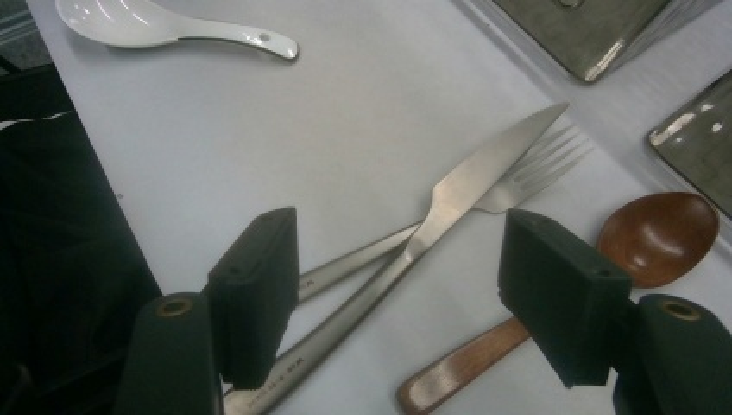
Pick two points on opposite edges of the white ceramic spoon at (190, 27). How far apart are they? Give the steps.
Actual span ≈ 12.5 cm
Edges: (61, 18), (283, 35)
Span in the image = sqrt((283 - 61)^2 + (35 - 18)^2) = 223 px
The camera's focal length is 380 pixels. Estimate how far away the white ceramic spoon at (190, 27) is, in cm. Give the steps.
Depth = focal length * actual span / span in the image = 380 * 12.5 / 223 = 21.3 cm
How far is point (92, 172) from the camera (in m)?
0.241
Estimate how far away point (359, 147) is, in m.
0.210
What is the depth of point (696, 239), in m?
0.182
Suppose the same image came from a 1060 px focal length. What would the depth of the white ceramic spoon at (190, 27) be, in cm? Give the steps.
Depth = focal length * actual span / span in the image = 1060 * 12.5 / 223 = 59.4 cm
